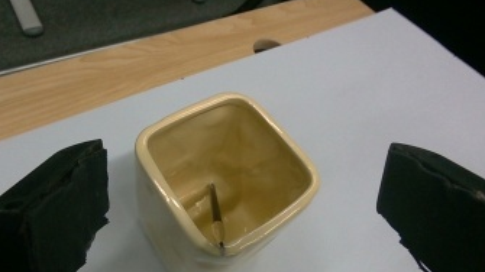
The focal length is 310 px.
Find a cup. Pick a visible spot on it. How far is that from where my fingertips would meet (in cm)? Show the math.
Where the fingertips would meet: at (242, 164), depth ≈ 11.2 cm
Cup: at (226, 190), depth ≈ 26.8 cm
Forward = object depth − fingertip depth = 26.8 − 11.2 = 15.6 cm
Right of the fingertips ≈ 0.1 cm
Down from the fingertips ≈ 3.1 cm
Distance = √(forward² + right² + down²) = √(15.6² + 0.1² + 3.1²) = 15.9 cm
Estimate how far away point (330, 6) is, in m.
0.52
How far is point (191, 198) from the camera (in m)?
0.26
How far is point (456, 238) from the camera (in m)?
0.07
